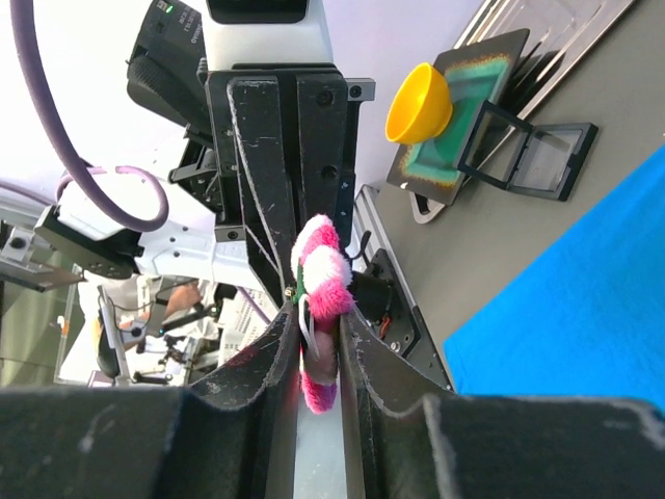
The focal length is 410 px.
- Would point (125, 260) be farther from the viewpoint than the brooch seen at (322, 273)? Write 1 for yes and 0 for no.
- 1
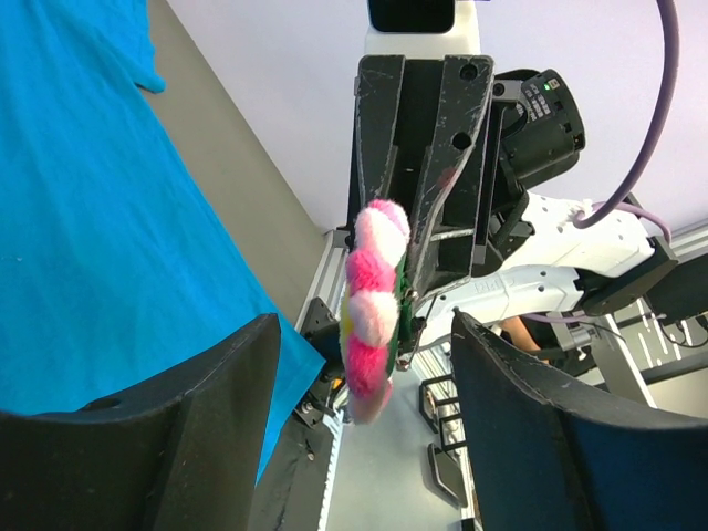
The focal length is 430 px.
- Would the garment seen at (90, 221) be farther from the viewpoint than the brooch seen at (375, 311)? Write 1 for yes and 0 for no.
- 1
